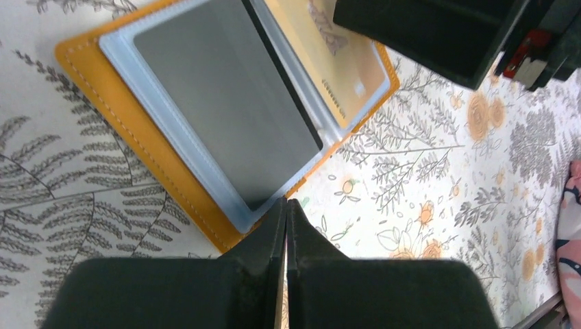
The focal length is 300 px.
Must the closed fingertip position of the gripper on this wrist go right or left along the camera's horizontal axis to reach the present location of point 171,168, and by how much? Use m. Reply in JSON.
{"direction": "left", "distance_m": 0.047}

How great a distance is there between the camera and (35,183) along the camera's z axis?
0.325 feet

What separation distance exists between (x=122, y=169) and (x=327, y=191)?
4.17 inches

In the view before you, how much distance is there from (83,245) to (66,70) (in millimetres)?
62

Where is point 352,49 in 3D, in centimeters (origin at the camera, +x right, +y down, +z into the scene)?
(3.5, -6.8, 17.0)

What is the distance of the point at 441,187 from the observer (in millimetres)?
242

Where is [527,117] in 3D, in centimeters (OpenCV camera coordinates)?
(27.9, -5.9, 34.5)

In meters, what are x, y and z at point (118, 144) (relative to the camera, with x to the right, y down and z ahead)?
(-0.067, -0.009, 0.112)

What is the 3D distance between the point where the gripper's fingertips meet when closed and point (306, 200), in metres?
0.018

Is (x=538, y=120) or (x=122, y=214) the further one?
(x=538, y=120)

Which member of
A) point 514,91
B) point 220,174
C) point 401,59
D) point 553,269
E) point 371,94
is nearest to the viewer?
point 220,174

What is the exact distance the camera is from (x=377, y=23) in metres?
0.140

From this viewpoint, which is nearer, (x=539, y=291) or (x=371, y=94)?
(x=371, y=94)

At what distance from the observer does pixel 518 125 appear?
33.2cm

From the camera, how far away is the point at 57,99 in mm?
102

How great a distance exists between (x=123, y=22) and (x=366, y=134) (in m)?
0.141

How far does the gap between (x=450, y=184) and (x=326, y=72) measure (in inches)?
6.36

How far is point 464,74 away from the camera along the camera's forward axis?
0.386ft

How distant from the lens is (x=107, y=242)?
112mm

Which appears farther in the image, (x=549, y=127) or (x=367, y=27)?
(x=549, y=127)

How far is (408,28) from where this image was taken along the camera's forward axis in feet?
0.429

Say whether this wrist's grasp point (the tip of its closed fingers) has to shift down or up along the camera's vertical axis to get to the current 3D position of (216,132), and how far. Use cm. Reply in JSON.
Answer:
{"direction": "up", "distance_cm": 3.4}

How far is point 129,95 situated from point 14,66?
0.109 ft

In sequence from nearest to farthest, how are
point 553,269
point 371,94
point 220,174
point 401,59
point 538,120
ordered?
point 220,174 → point 371,94 → point 401,59 → point 538,120 → point 553,269

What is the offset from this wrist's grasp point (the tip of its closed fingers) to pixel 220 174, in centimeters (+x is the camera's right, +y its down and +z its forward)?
(-2.9, -1.6, -2.0)

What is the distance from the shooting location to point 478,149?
27.8 centimetres
